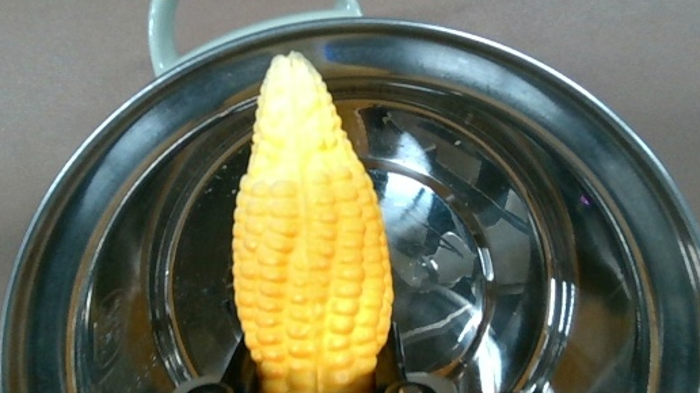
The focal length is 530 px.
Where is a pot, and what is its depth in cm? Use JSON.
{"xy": [554, 282], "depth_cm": 22.8}
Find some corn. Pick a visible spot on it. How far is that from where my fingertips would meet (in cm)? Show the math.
Where the fingertips would meet: at (322, 347), depth ≈ 16.4 cm
Corn: at (314, 290), depth ≈ 12.3 cm
Forward = object depth - fingertip depth = 12.3 - 16.4 = -4.1 cm
Right of the fingertips ≈ 0.1 cm
Down from the fingertips ≈ -2.8 cm
Straight-line distance = √(forward² + right² + down²) = √((-4.1)² + 0.1² + (-2.8)²) = 5.0 cm
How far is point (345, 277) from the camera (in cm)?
12.4
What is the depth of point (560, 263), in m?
0.221
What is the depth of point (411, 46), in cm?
16.4
